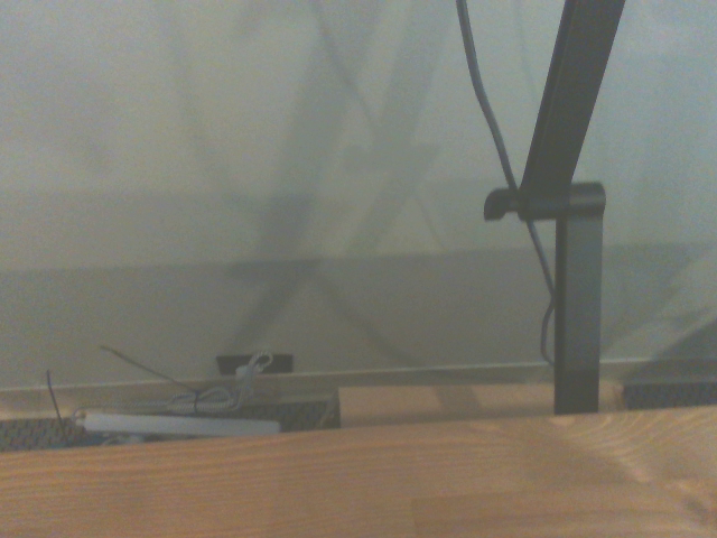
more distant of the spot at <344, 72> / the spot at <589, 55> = spot at <344, 72>
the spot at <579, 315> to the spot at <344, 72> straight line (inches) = 10.8
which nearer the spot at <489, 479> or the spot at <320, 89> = spot at <489, 479>
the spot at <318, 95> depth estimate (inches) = 22.7
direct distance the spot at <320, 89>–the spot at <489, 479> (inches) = 13.7
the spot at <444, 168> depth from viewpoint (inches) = 26.0
